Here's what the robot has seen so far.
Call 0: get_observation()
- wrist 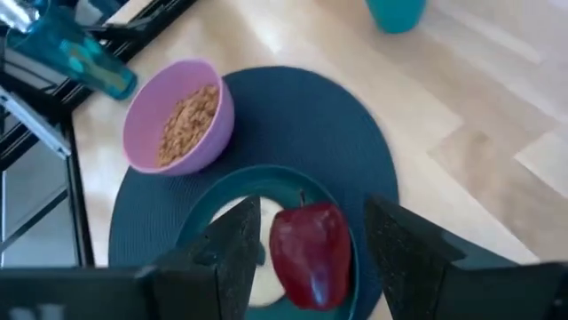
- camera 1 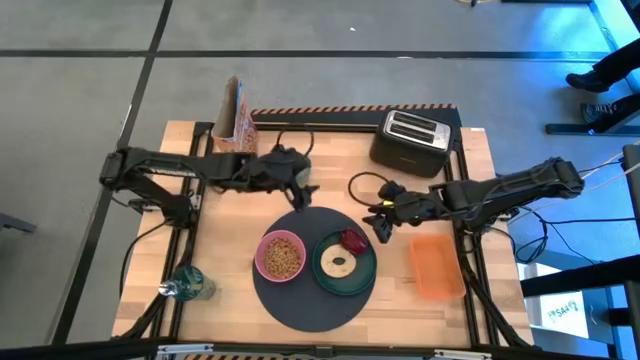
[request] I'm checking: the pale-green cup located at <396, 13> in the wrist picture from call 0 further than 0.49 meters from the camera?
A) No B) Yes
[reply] A
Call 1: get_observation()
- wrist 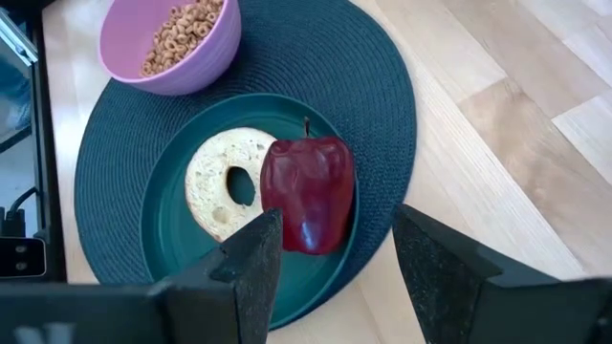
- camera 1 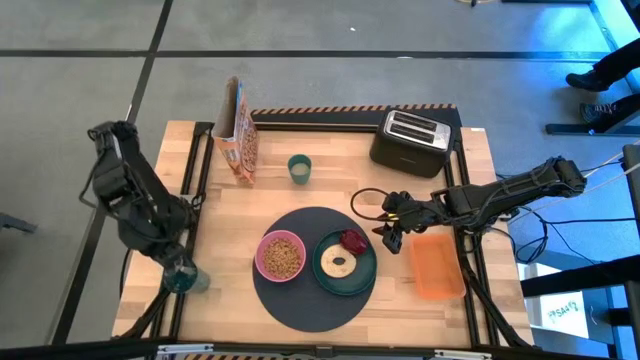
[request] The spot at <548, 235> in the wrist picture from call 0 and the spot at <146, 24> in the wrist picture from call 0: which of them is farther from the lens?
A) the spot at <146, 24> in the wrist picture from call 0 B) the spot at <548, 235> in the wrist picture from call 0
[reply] A
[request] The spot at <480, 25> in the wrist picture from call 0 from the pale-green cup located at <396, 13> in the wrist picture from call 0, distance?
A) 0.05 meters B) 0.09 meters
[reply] B
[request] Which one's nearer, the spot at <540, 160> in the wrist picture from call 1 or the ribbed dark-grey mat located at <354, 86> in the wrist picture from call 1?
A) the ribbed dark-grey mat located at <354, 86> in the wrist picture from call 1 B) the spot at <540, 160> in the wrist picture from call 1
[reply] B
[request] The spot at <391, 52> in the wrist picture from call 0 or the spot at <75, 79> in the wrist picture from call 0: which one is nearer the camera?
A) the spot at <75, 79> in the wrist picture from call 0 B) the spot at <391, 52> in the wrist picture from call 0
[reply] B
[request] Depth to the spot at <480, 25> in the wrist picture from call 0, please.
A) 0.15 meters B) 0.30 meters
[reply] B
